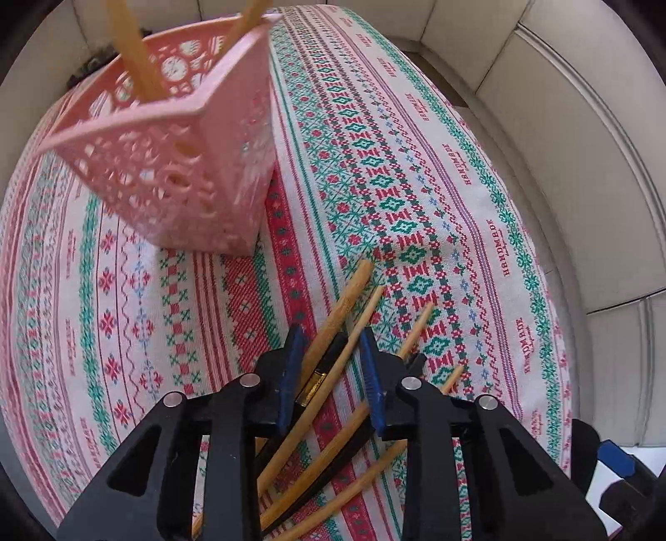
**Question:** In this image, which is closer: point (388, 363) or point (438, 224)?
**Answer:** point (388, 363)

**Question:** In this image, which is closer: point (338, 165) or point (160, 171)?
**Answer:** point (160, 171)

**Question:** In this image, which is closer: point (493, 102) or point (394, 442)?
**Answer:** point (394, 442)

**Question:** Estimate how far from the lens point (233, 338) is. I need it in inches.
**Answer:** about 4.7 in

